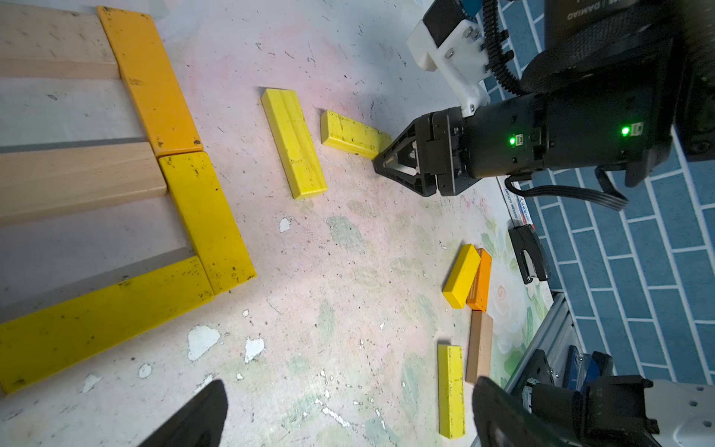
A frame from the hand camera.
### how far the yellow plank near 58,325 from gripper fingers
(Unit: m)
Approximately 0.146 m

